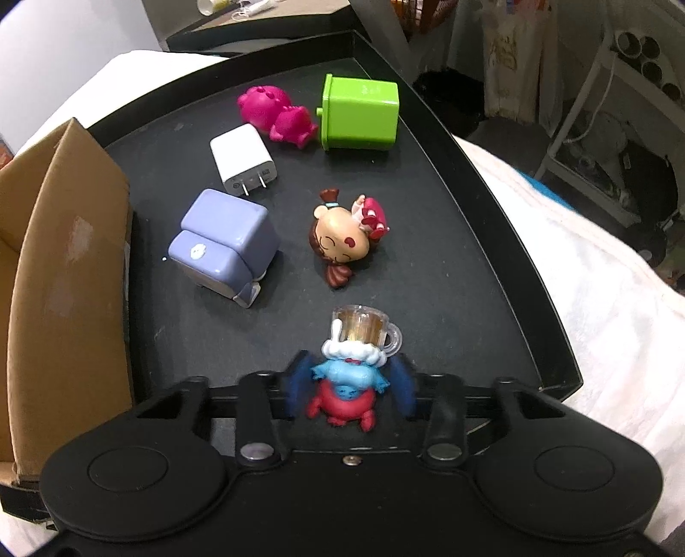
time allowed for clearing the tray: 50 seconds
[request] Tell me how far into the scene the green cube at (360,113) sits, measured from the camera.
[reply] ~18.7 centimeters.
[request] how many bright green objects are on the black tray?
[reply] just one
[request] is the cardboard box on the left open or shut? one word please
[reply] open
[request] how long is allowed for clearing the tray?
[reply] 50 seconds
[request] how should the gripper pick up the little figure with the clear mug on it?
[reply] grip it gently around the body so the mug doesn't get squeezed or knocked.
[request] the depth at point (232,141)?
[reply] ~20.7 centimeters.
